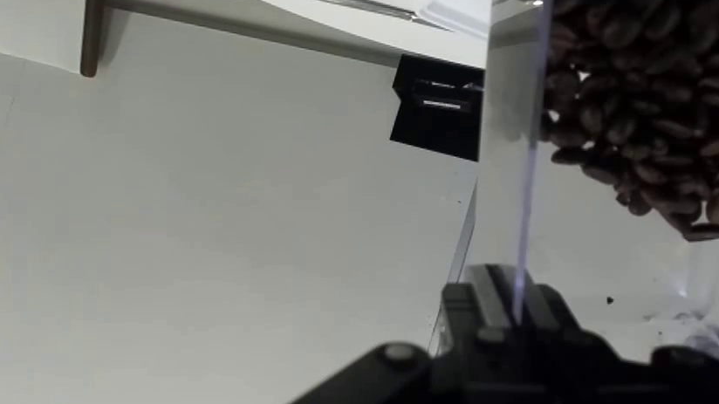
What's the depth of the point at (258, 303) in this frame in feet? Return JSON.
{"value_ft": 5.2}

Is the point at (414, 291) out past 10 feet from the camera? Return JSON.
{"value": false}

Distance from the point at (343, 99) to the point at (400, 145) in feet? Return JSON.
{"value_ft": 0.6}

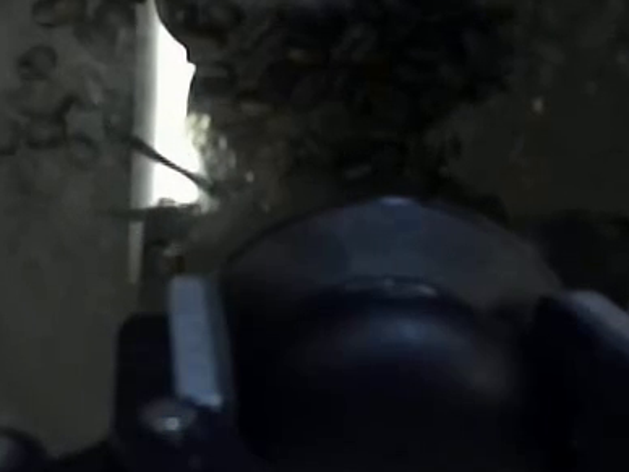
What's the depth of the point at (260, 271) in this frame in feet? Return JSON.
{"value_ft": 0.6}

Is the point at (49, 417) out past 1 foot from the camera? Return JSON.
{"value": false}

Distance from the point at (423, 234) to the point at (153, 459) in feet? Return JSON.
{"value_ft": 0.2}

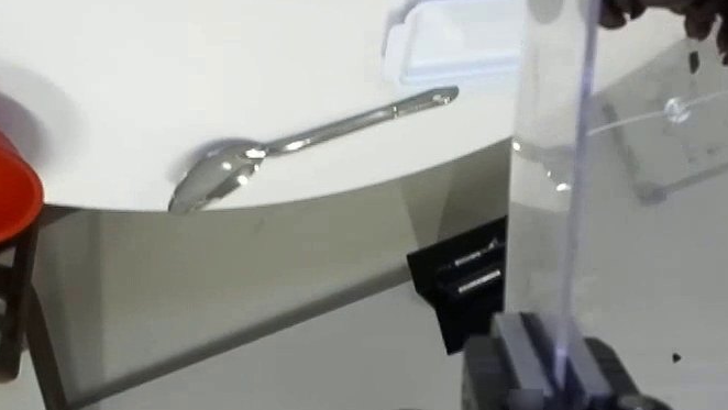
What's the depth of the point at (439, 242) in this frame in feet? Return JSON.
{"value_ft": 5.2}

Is the point at (284, 82) out past 3 feet from the camera? Return JSON.
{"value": false}

Distance from the point at (284, 82) to the point at (439, 242) in feet? Return JSON.
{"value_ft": 3.1}

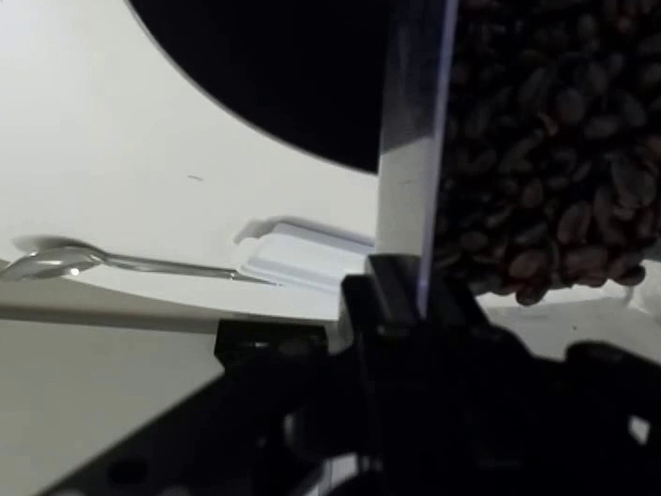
What's the depth of the point at (176, 379) in this frame in feet? Return JSON.
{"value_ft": 4.9}

Is the point at (151, 206) out past 4.5 feet from the camera? Return JSON.
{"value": false}

Distance from the point at (25, 200) to the point at (164, 488) in feet? Return JSON.
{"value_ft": 1.8}

